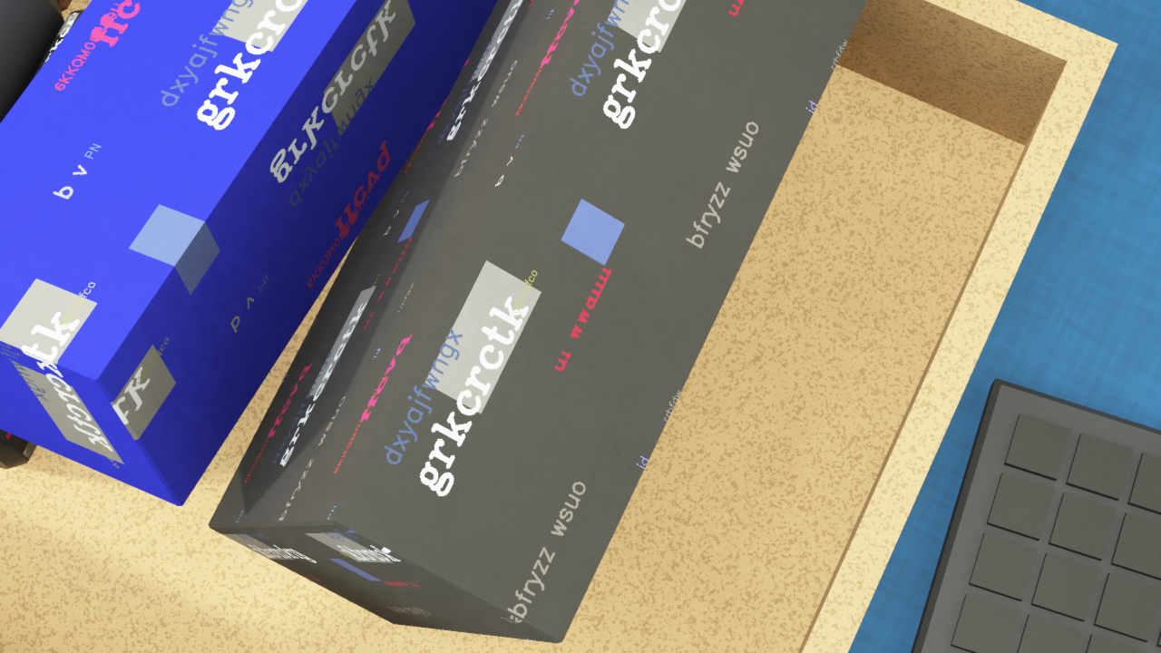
(1) Estimate the distance from the camera to pixel (x=946, y=34). Report lengths in centimeters. Use a full sentence.
Solution: The distance from the camera to pixel (x=946, y=34) is 71 cm.
(2) Estimate the distance from the camera to pixel (x=301, y=572). Report lengths in centimeters. Use a full sentence.
Solution: The distance from the camera to pixel (x=301, y=572) is 70 cm.
(3) Estimate the distance from the camera to pixel (x=624, y=311). Report lengths in centimeters. Use a full sentence.
Solution: The distance from the camera to pixel (x=624, y=311) is 60 cm.
(4) Estimate the distance from the camera to pixel (x=38, y=192). Report lengths in centimeters. Use a full sentence.
Solution: The distance from the camera to pixel (x=38, y=192) is 63 cm.
